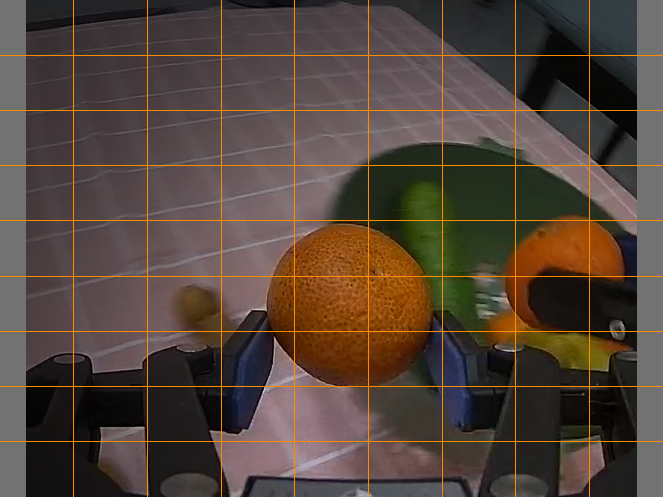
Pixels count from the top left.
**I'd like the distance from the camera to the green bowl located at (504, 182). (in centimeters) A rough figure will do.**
33 centimeters

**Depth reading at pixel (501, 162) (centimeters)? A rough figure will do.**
33 centimeters

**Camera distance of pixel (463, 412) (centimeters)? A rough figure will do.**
11 centimeters

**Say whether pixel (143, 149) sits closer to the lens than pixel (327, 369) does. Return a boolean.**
False

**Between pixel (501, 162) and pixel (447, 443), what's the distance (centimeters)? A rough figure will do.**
17 centimeters

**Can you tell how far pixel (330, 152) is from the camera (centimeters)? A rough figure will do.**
42 centimeters

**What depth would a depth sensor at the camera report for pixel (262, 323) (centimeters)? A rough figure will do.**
15 centimeters

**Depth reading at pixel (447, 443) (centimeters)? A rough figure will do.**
24 centimeters

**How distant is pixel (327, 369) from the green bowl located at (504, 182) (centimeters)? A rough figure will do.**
22 centimeters

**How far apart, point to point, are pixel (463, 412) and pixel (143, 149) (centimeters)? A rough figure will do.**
34 centimeters

